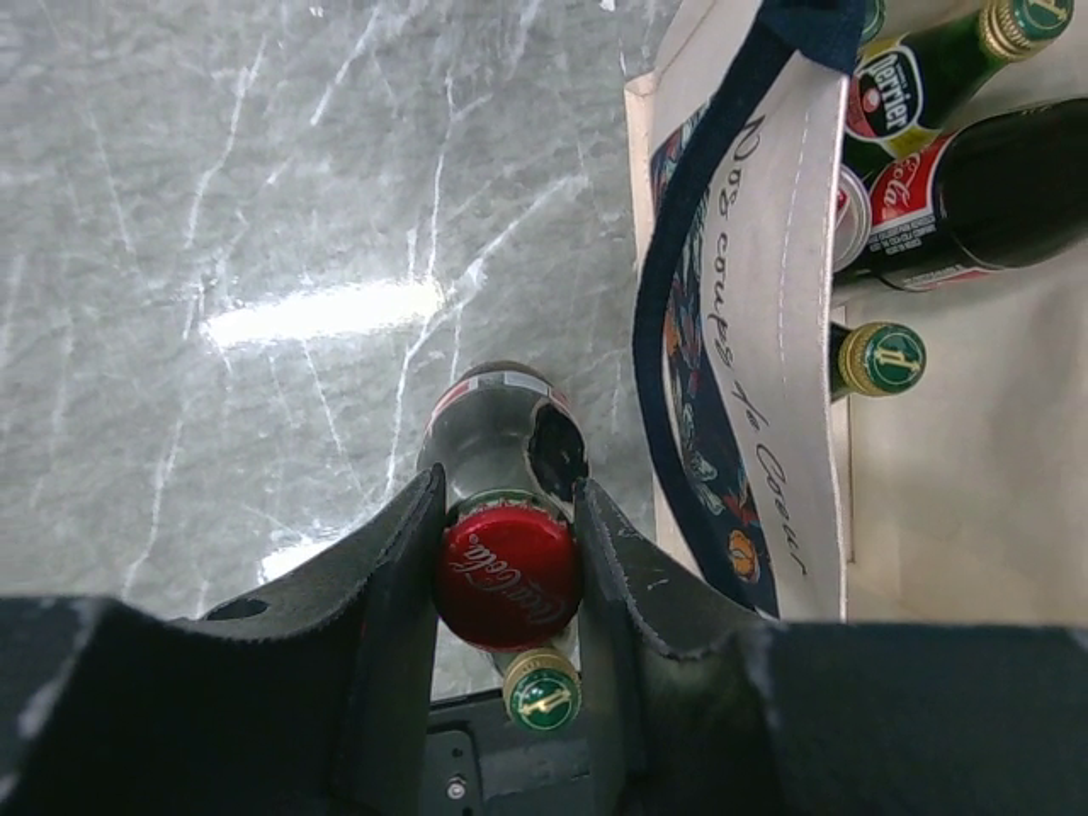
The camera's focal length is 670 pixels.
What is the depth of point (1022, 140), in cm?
22.9
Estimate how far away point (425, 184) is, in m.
0.405
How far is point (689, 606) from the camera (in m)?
0.077
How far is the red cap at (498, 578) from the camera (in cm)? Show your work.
Physical span ≈ 1.9 cm
Edges: (436, 578), (580, 578)
Span in the image = 580 − 436 = 144 px
Depth = focal length × physical span ÷ span in the image = 670 × 1.9 ÷ 144 = 8.8 cm
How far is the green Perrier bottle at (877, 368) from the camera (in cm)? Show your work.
Physical span ≈ 2.6 cm
Edges: (876, 323), (878, 395)
Span in the image = √((878 − 876)² + (395 − 323)²) = 72 px
Depth = focal length × physical span ÷ span in the image = 670 × 2.6 ÷ 72 = 24.2 cm
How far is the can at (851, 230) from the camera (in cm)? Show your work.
Physical span ≈ 3.8 cm
Edges: (849, 263), (857, 177)
Span in the image = √((857 − 849)² + (263 − 177)²) = 86 px
Depth = focal length × physical span ÷ span in the image = 670 × 3.8 ÷ 86 = 29.6 cm
